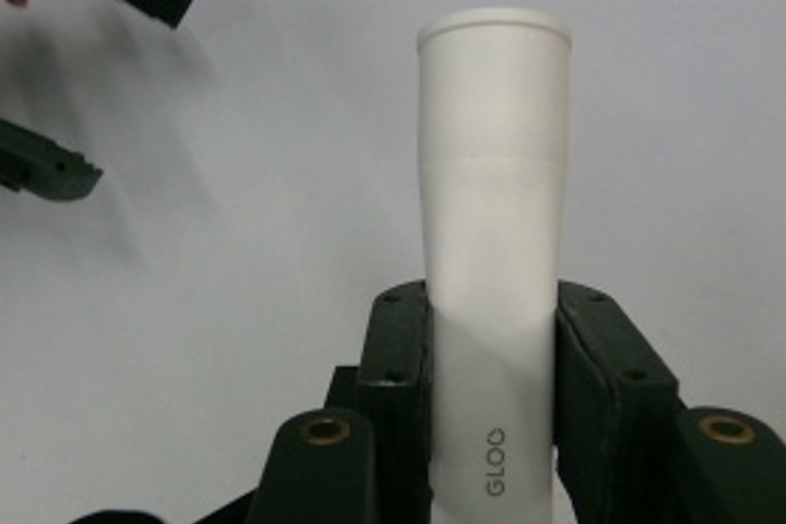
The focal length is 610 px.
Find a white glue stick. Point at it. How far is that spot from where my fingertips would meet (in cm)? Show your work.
Where the fingertips would meet: at (484, 328), depth ≈ 11.2 cm
White glue stick: at (494, 238), depth ≈ 8.8 cm
Ahead = object depth - fingertip depth = 8.8 - 11.2 = -2.4 cm
Right of the fingertips ≈ 0.0 cm
Down from the fingertips ≈ -1.4 cm
Total distance = sqrt(ahead^2 + right^2 + down^2) = sqrt((-2.4)^2 + 0.0^2 + (-1.4)^2) = 2.8 cm
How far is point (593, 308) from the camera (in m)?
0.09
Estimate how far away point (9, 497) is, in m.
0.19
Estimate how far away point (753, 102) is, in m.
0.23
